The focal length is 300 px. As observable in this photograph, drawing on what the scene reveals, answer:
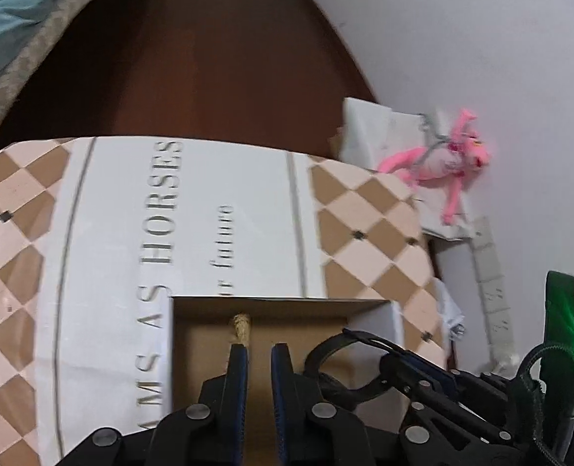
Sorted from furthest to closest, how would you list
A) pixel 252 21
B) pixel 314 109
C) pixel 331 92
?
pixel 252 21 > pixel 331 92 > pixel 314 109

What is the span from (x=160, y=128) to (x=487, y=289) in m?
1.055

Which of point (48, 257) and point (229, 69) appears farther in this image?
point (229, 69)

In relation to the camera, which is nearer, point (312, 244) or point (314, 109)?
point (312, 244)

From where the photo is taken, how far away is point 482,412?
0.130 metres

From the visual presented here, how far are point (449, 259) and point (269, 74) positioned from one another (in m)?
0.953

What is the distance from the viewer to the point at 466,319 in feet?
2.478

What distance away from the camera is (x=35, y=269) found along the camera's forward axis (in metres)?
0.199

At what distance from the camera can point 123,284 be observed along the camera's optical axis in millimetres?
226

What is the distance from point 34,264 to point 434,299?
1.435 ft

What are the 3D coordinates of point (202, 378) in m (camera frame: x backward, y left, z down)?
(-0.215, 0.067, 0.116)

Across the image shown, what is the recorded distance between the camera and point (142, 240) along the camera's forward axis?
9.75 inches

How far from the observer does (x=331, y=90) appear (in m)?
1.220

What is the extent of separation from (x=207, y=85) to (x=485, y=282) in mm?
1094

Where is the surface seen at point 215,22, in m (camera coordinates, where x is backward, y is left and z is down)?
(-1.209, 0.310, -1.061)

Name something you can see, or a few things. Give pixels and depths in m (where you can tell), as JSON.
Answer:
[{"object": "beaded bracelet", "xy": [240, 326]}, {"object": "low table", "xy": [6, 283], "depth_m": 0.182}]

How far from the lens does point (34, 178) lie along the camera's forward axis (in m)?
0.230

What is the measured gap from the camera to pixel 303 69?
1.225 meters
